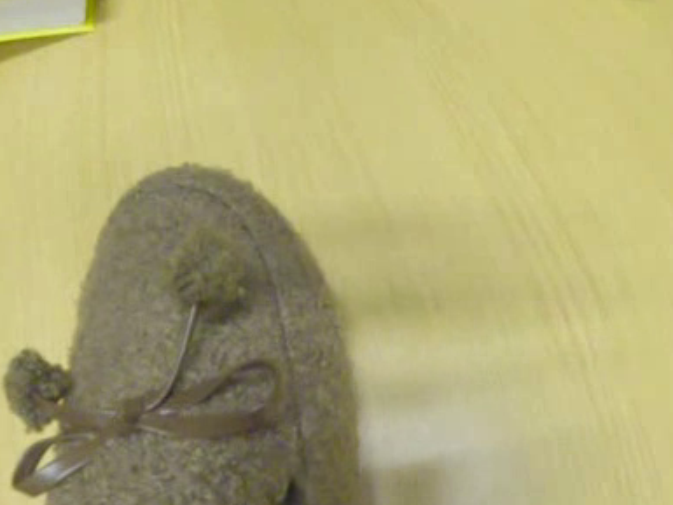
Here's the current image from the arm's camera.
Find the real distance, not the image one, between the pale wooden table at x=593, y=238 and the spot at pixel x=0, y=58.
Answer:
36.4 centimeters
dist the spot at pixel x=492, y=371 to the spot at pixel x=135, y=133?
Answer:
20.1 centimeters
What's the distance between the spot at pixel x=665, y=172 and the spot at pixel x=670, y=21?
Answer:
18.9 centimeters
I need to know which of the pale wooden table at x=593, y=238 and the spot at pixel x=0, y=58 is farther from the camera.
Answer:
the spot at pixel x=0, y=58
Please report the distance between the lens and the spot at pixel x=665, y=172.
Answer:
23.7 centimeters
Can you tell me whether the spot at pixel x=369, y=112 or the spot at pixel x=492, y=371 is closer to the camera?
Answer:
the spot at pixel x=492, y=371
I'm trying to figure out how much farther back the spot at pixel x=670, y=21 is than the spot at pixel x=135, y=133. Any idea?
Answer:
5.9 centimeters
